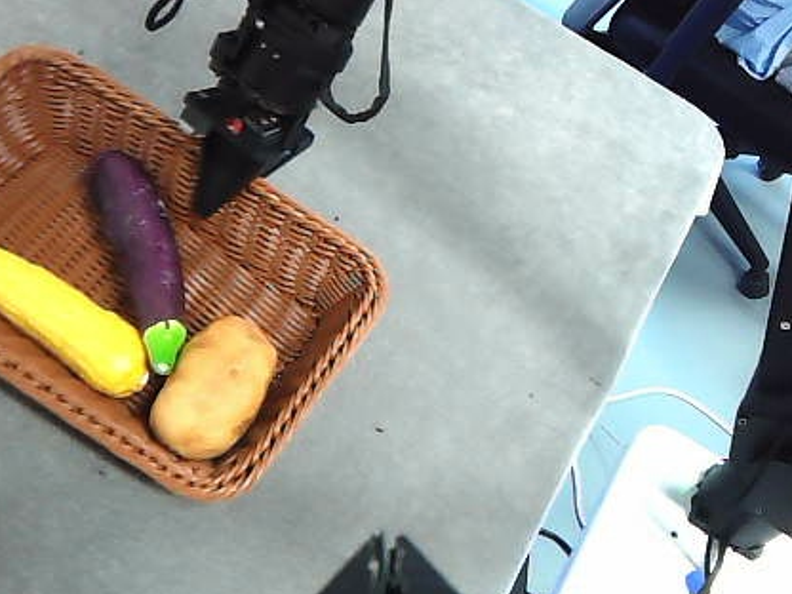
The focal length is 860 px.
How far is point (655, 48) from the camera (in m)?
1.52
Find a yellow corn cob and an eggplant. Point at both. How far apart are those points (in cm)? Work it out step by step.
Yellow corn cob: at (58, 315), depth ≈ 51.8 cm
Eggplant: at (138, 227), depth ≈ 56.9 cm
Offset across the image ≈ 7.0 cm
Depth offset = 56.9 − 51.8 = 5.1 cm
Total distance = √(offset across the image² + depth offset²) = √(7.0² + 5.1²) = 8.7 cm
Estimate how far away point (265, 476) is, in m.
0.56
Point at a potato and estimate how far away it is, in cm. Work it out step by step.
Location: (214, 391)
Opposite edges: (176, 366), (256, 410)
Span in pixels = √((256 − 176)² + (410 − 366)²) = 91 px
True span ≈ 5.4 cm
Depth = focal length × true span ÷ span in pixels = 860 × 5.4 ÷ 91 = 51.0 cm
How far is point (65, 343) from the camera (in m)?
0.52
